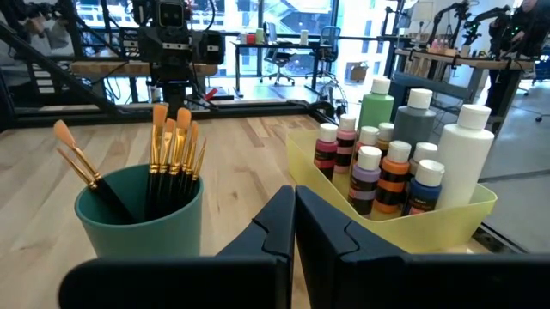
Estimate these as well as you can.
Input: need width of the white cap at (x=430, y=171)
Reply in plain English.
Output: The white cap at (x=430, y=171): about 26 millimetres.
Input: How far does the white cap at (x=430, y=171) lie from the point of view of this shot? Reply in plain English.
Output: 307 millimetres from the camera.
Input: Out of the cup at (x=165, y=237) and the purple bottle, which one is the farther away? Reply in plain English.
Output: The purple bottle is more distant.
